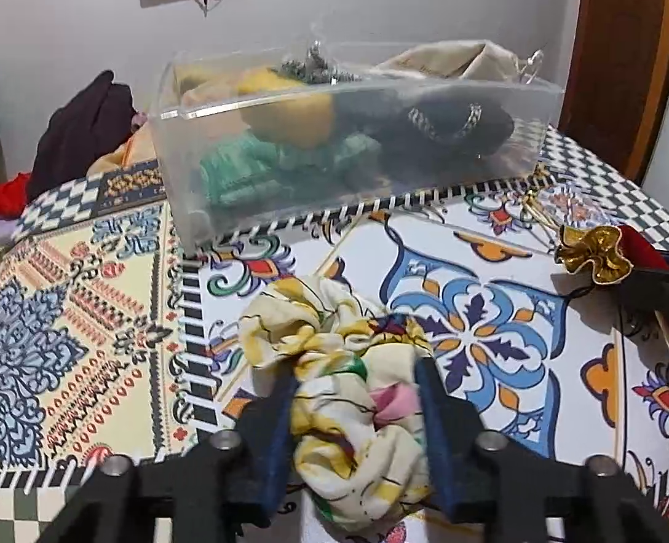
Q1. Say the depth of the point seen at column 347, row 405. I need it in centimetres.
A1. 9.8 cm.

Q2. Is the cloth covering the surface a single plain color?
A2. No, the cloth bears an assortment of multicolored patterns.

Q3. Is the point seen at column 482, row 319 at a shallower depth than pixel column 83, row 249?
A3. Yes.

Q4. Please report how much more distance separates the camera from pixel column 99, row 220 than from the bin seen at column 353, row 147. I need it in centimetres.
A4. 3.2 cm.

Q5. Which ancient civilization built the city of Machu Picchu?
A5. Machu Picchu was built by the Inca civilization.

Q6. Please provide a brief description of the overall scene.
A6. A dark gripper is positioned around a bunched, multicolored piece of fabric above a surface covered with an ornately patterned cloth. Behind it stands a translucent container holding assorted soft items, with a red and gold object off to the right. A pale wall, a dark heap of fabric and part of a brown wooden door are visible in the background.

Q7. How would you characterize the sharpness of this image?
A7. Slightly soft and grainy.

